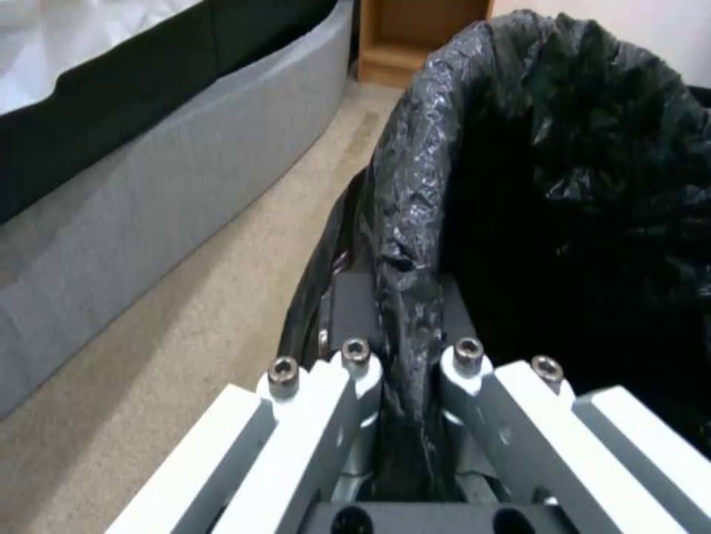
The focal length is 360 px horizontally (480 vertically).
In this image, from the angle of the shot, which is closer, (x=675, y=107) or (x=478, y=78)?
(x=478, y=78)

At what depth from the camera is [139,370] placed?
464mm

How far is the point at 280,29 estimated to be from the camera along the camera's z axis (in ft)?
2.46

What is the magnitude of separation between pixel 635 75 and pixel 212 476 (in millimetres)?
198

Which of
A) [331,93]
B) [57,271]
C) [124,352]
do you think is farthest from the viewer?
[331,93]

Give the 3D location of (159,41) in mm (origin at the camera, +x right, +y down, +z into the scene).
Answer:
(-247, -213, 453)

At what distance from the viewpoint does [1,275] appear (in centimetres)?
36.3

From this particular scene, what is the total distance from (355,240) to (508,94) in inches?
3.19

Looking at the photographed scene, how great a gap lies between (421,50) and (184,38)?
0.94 m

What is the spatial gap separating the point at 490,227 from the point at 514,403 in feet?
0.43

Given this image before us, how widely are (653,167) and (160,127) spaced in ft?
1.75

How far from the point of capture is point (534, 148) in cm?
17.0

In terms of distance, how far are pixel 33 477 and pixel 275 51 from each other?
635 mm

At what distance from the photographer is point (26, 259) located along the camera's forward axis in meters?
0.38

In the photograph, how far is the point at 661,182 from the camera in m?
0.18

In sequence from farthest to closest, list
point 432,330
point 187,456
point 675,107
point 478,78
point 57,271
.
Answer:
point 57,271, point 675,107, point 478,78, point 432,330, point 187,456

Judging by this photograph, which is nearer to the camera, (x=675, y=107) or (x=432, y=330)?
(x=432, y=330)

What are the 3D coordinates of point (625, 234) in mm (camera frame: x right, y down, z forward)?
(145, -13, 192)

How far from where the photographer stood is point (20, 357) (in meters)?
0.40

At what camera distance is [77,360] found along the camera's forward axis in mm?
462

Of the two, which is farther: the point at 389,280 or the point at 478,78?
the point at 478,78

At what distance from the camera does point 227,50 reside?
606 mm

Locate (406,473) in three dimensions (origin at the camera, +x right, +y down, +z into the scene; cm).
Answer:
(1.3, 3.9, 9.1)
